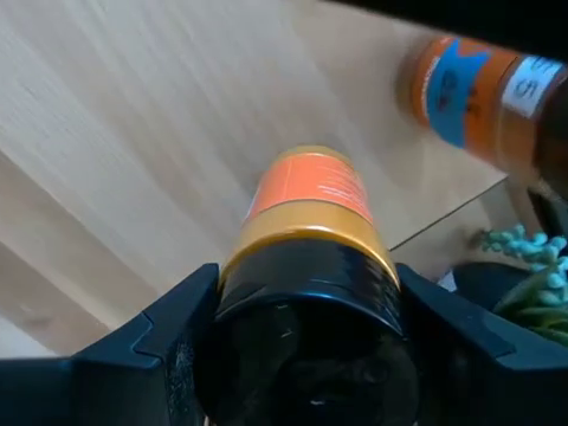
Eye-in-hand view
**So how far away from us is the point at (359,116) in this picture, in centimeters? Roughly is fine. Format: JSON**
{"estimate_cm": 16}

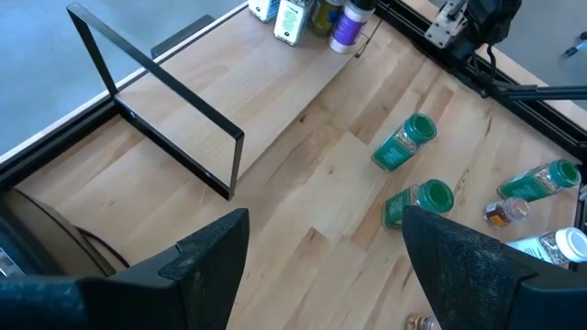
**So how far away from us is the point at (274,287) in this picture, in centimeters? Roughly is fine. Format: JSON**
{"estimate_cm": 38}

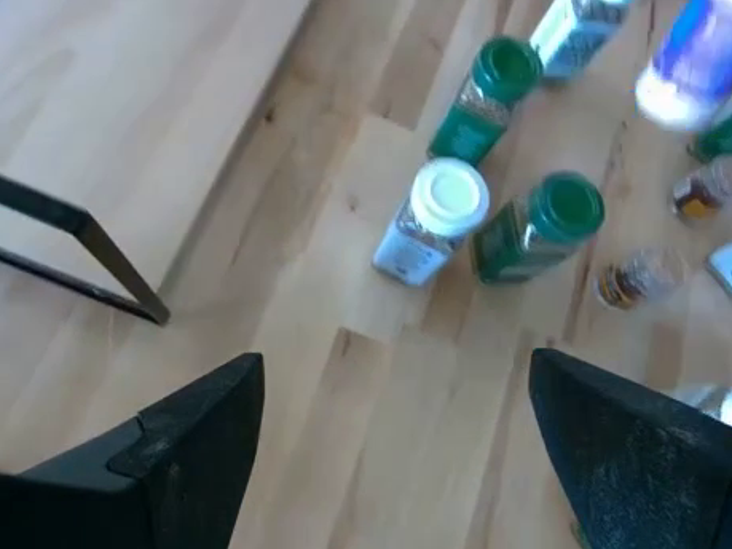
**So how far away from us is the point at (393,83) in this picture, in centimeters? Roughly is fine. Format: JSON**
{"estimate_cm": 45}

